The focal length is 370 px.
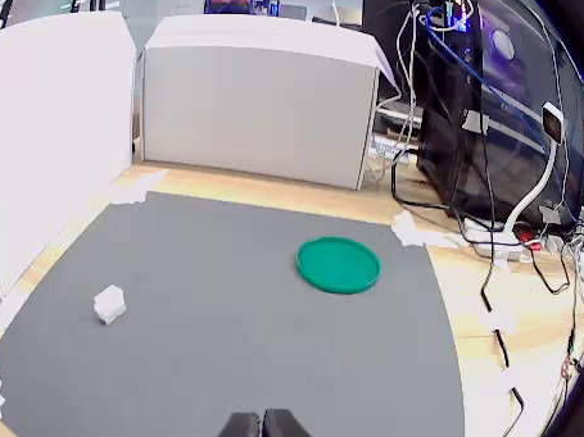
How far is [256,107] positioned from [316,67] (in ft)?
0.343

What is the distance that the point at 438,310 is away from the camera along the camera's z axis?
0.311 meters

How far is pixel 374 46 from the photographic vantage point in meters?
0.459

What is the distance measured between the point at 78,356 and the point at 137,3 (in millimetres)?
4863

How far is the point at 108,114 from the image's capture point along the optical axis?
421mm

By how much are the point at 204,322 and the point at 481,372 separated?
255mm

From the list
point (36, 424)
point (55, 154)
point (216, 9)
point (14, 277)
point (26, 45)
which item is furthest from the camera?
point (216, 9)

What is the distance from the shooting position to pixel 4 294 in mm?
232

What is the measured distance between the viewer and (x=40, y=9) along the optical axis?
1858 millimetres

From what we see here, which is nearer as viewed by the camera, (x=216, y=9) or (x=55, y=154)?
(x=55, y=154)

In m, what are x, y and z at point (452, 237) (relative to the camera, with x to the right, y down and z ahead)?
(0.221, 0.025, 0.441)

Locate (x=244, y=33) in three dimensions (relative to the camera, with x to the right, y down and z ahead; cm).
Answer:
(-6.0, -26.5, 45.0)

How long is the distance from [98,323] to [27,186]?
0.162 metres

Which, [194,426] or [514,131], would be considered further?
[514,131]

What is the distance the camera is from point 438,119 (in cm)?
53.9

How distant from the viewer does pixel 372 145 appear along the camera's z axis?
74.1 centimetres

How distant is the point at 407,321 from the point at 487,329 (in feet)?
0.333

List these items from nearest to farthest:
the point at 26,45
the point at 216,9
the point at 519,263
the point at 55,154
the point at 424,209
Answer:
the point at 26,45 → the point at 55,154 → the point at 519,263 → the point at 424,209 → the point at 216,9

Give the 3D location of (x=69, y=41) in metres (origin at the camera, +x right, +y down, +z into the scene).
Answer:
(-0.243, -0.206, 0.279)

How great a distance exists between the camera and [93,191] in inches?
16.43

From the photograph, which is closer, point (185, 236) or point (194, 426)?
point (194, 426)

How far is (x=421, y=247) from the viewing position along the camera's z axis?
0.411 meters

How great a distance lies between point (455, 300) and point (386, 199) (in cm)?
22.6
